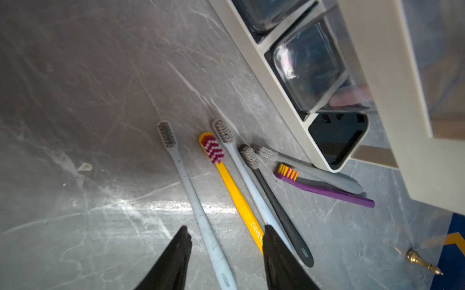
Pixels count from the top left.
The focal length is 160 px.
### relative position of the toothbrush holder at (x=272, y=83) wrt fingertips in gripper coords
Use cm. Answer in JSON. Count right and down and forward as positive.
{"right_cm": 3.8, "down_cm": -6.7, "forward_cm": 8.5}

### Can you tell me the distance from the gripper's fingers to the black toothbrush at (x=279, y=206) (cm)? Answer in JSON.
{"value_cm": 9.8}

### Is the pointing axis of your fingers within 1.1 cm of the yellow toothbrush at (x=234, y=195)? Answer in JSON.
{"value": false}

### How far are the pincers' tips from the pale blue-grey toothbrush at (x=191, y=191) (cm)? Answer in JSON.
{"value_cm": 5.8}

### In a straight line, how far is the purple toothbrush at (x=331, y=192) from the fingertips (cm)? Answer in JSON.
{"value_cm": 16.5}

### tool tip to the grey toothbrush at (x=327, y=175), distance please
Use cm. Answer in JSON.
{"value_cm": 15.8}

### Would the yellow toothbrush at (x=234, y=195) remain out ahead of the end effector after it moves 13 cm forward? Answer in JSON.
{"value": false}

